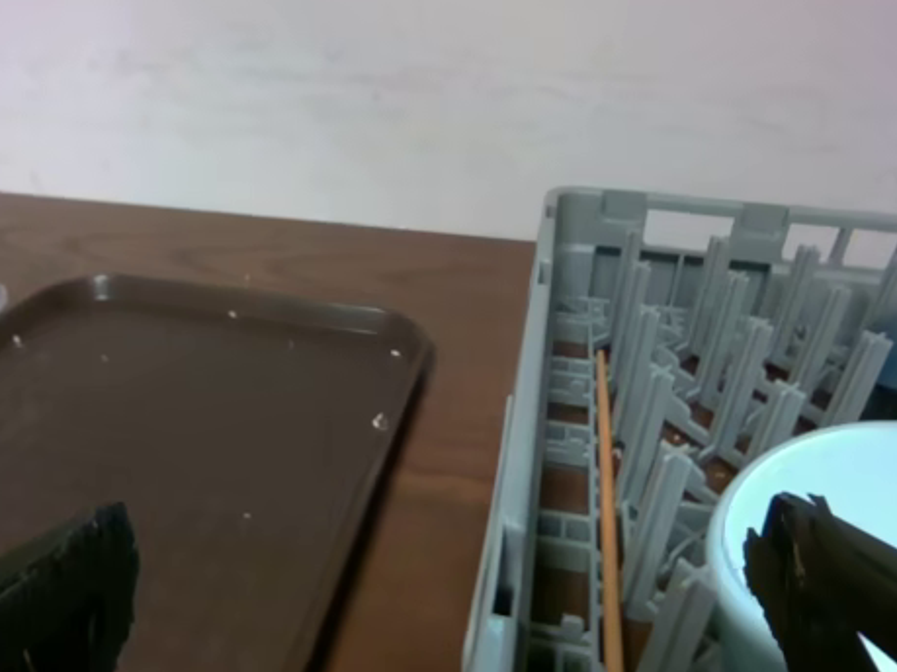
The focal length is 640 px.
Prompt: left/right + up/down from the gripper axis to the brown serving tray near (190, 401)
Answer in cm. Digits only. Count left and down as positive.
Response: +15.2, +13.5

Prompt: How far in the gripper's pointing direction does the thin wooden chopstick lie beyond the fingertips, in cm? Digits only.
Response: 12.1

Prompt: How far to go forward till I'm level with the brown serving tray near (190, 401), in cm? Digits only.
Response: 26.2

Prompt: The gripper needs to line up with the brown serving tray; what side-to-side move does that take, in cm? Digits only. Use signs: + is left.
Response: +15.2

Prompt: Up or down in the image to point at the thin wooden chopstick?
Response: down

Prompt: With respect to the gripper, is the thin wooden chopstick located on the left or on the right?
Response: right

